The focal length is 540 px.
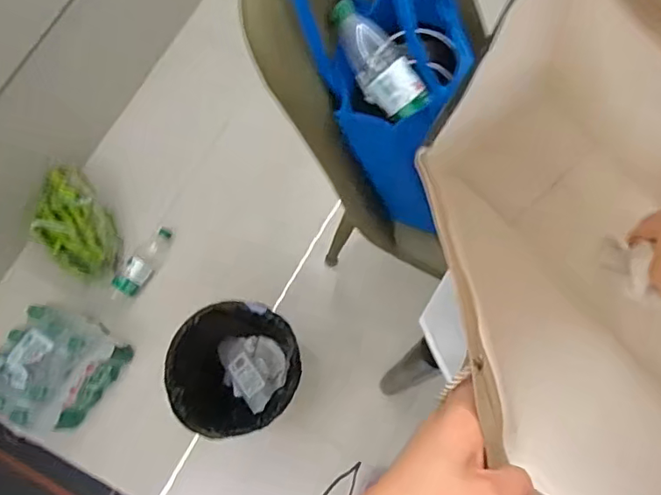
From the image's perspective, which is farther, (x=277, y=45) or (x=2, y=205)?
(x=2, y=205)

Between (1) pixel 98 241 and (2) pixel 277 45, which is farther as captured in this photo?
(1) pixel 98 241

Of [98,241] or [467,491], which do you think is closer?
[467,491]

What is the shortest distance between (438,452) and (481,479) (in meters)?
0.03

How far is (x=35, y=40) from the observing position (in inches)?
46.89

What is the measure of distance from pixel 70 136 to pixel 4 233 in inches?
10.87

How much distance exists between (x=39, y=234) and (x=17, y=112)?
26.4 centimetres

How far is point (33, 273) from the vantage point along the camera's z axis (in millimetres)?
1370

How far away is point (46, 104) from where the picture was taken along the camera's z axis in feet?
4.17

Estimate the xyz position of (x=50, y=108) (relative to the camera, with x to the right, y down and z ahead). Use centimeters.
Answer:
(-62.5, -30.1, 128.5)

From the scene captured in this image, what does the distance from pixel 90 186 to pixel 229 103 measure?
49.9 cm

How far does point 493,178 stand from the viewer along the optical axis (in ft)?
1.90

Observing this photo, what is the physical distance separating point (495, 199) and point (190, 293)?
1.25 metres

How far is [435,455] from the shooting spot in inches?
10.65

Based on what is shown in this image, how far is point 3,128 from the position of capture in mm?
1187

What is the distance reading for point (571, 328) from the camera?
0.49 m

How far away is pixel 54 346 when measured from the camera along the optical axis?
1.11 meters

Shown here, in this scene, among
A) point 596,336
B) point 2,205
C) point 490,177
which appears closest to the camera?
point 596,336

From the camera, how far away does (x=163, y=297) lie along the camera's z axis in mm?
1602

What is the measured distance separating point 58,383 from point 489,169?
3.162ft

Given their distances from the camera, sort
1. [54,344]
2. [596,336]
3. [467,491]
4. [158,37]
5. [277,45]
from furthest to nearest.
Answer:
1. [158,37]
2. [54,344]
3. [277,45]
4. [596,336]
5. [467,491]

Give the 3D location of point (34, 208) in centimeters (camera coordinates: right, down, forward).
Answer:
(-72.8, -8.5, 139.4)

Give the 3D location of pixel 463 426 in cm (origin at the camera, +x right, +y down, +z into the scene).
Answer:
(7.2, 9.7, 27.7)
